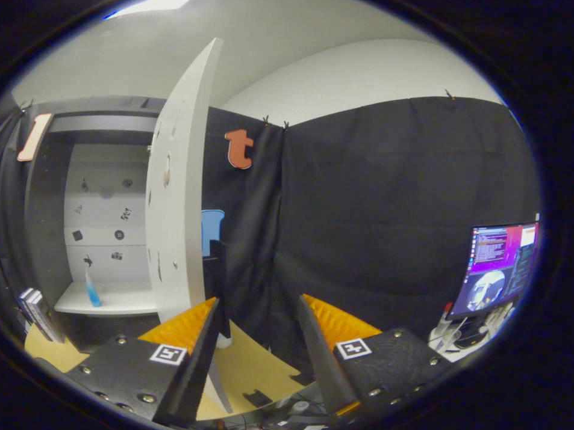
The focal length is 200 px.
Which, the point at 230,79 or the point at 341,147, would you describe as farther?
the point at 230,79

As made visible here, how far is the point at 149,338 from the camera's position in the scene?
64 mm

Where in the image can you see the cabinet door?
[178, 197]

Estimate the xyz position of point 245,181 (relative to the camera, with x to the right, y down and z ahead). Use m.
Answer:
(-0.258, -0.247, 1.214)

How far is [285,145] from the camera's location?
1.420 m

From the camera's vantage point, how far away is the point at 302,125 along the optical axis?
1324 millimetres

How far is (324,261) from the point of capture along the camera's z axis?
1103 mm

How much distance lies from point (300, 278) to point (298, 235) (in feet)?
1.015

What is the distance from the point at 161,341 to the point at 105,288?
0.622 m

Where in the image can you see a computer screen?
[500,266]

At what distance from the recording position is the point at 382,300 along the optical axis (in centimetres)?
85.1

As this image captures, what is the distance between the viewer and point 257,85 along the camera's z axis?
5.961 ft

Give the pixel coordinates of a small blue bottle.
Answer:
(92, 290)

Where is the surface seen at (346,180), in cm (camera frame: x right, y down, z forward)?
(33.9, -22.3, 107.5)

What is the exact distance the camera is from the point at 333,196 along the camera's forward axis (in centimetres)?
112.2

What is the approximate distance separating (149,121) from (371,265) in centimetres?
116.2

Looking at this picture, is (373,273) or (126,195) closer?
(126,195)

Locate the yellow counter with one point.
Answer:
(253, 365)

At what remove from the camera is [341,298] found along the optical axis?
3.278ft

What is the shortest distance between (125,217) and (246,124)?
1.024m

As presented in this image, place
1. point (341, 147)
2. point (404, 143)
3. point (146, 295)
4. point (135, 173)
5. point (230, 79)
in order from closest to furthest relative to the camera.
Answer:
1. point (146, 295)
2. point (135, 173)
3. point (404, 143)
4. point (341, 147)
5. point (230, 79)
